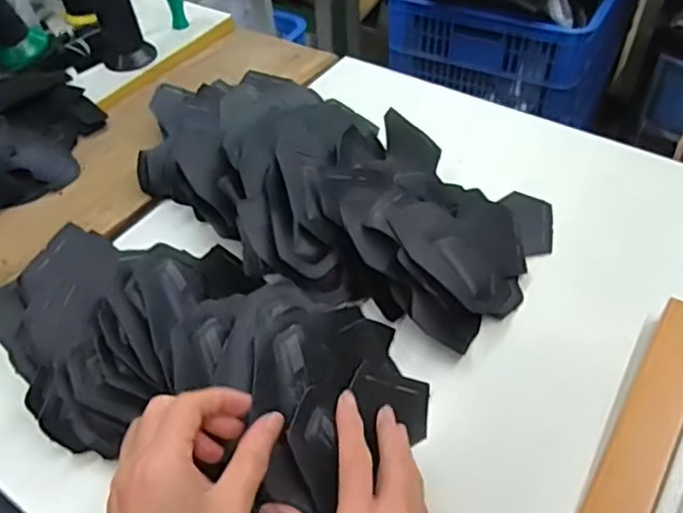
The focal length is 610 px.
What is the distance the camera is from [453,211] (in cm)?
48.0

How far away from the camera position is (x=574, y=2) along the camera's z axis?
3.870 feet

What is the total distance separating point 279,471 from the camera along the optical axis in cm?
33.3

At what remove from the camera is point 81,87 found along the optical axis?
0.68 meters

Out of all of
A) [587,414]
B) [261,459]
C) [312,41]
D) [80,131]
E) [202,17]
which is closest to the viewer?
[261,459]

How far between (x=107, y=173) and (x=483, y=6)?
857 mm

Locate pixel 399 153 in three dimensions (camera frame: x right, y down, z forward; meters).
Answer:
(0.049, -0.088, 0.522)

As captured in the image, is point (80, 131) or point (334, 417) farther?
point (80, 131)

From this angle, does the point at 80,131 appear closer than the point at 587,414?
No

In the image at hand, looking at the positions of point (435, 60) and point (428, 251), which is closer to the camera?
point (428, 251)

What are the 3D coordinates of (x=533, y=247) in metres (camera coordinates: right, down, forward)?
(0.156, -0.007, 0.498)

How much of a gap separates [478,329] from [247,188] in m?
0.20

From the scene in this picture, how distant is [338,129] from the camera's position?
500 millimetres

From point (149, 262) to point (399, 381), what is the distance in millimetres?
185

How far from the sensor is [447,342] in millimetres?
433

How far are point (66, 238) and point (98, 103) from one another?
11.34 inches

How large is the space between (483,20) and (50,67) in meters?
0.81

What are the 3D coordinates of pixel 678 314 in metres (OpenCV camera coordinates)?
(0.228, 0.039, 0.414)

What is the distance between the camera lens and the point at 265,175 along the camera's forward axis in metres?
0.46

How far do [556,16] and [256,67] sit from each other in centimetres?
74.7

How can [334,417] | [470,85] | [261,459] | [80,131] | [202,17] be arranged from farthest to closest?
[470,85]
[202,17]
[80,131]
[334,417]
[261,459]

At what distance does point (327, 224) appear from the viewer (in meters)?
0.46

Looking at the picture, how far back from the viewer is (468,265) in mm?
453
